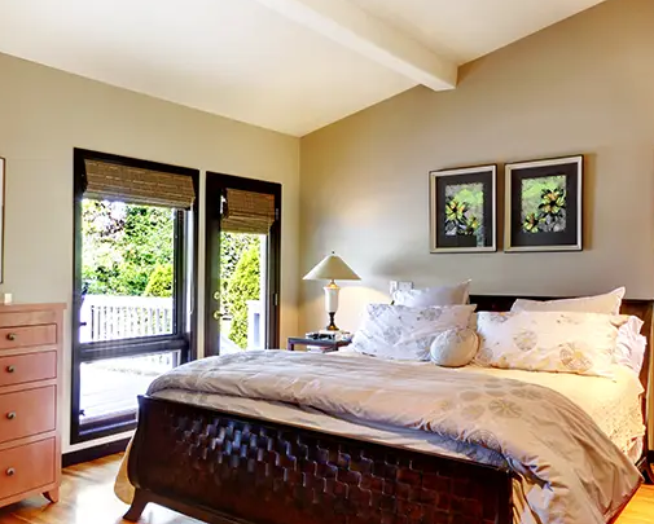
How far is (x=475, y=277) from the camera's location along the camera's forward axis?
458 centimetres

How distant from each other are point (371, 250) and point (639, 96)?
227cm

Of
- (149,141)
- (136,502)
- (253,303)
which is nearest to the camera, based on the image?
(136,502)

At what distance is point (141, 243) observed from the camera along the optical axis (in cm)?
448

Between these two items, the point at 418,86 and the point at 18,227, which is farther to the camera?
the point at 418,86

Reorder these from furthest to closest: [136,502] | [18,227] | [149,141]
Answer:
1. [149,141]
2. [18,227]
3. [136,502]

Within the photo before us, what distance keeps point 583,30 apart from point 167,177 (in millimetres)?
3042

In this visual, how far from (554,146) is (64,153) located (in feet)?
10.6

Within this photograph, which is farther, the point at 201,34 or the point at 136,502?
the point at 201,34

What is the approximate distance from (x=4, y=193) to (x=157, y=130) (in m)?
1.20

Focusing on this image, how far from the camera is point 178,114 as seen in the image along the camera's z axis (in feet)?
15.2

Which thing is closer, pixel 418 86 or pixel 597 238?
pixel 597 238

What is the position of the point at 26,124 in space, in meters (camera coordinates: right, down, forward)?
(-1.79, -0.82, 3.78)

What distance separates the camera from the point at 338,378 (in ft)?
8.65

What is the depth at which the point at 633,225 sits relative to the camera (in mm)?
3931

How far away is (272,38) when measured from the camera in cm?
399

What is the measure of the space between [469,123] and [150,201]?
2403mm

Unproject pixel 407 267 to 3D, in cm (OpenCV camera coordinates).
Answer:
(65, 4, 497)

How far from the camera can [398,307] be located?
411 cm

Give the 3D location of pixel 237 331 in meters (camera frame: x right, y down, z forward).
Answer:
(-0.73, 0.58, 5.14)

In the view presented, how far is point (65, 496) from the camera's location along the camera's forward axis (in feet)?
11.4

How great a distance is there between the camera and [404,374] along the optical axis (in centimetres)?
274

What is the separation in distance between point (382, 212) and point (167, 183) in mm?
1723
